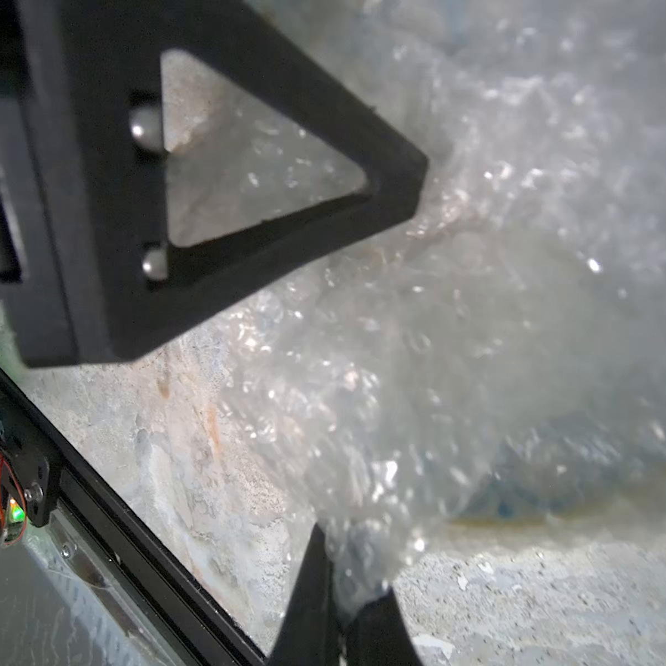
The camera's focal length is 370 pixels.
The bubble wrap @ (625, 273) within 0.04 m of the fingers' ends?
No
